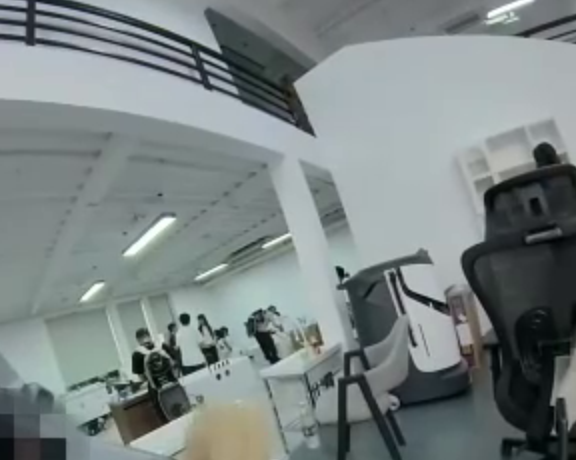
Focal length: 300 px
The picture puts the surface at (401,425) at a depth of five feet.
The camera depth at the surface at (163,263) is seventeen feet.
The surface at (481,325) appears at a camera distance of nine feet.
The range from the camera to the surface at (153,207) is twelve feet.
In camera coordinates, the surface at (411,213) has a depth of eleven feet.
